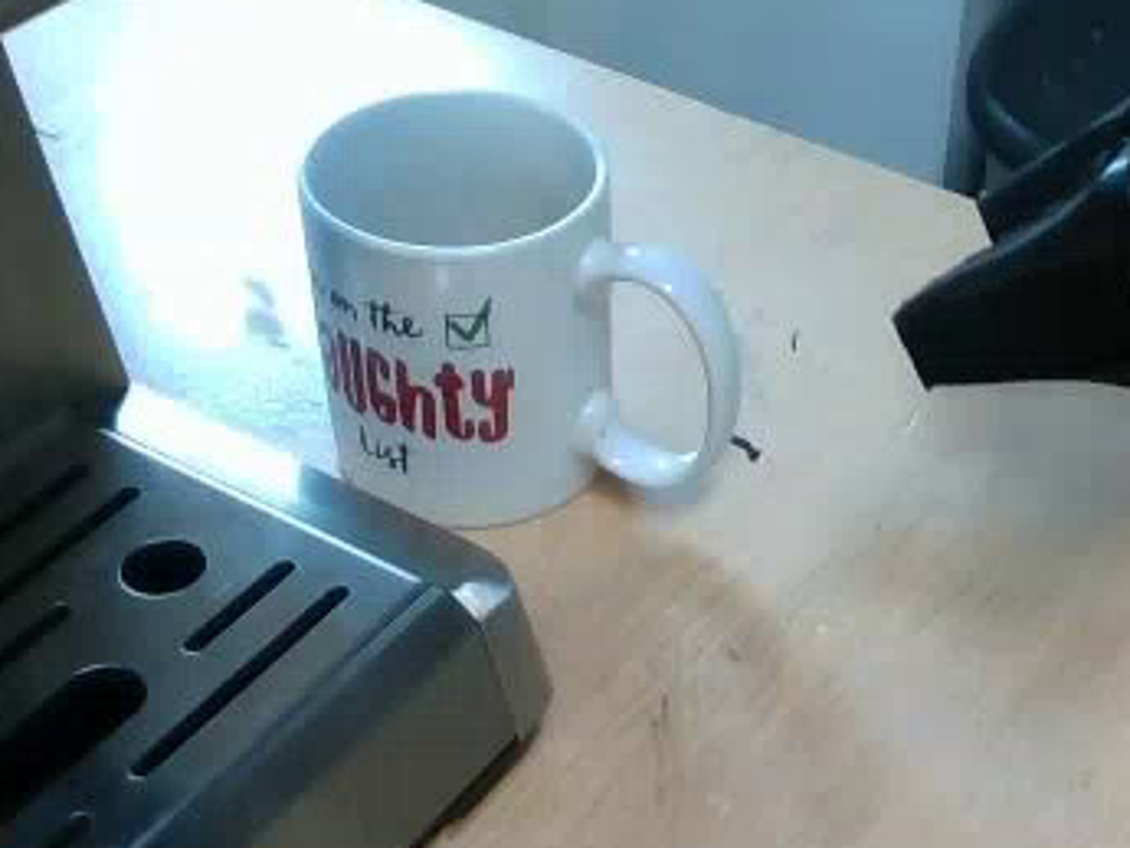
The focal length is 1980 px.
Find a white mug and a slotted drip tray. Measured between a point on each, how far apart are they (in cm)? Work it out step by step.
White mug: pixel (466, 260), depth: about 49.3 cm
Slotted drip tray: pixel (37, 682), depth: about 42.7 cm
Offset in the image plane: about 12.8 cm
Depth offset = 49.3 - 42.7 = 6.6 cm
Distance = sqrt(offset in the image plane^2 + depth offset^2) = sqrt(12.8^2 + 6.6^2) = 14.4 cm
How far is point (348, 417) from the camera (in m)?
0.544
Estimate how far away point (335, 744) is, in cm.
42.4
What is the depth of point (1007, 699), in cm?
52.0
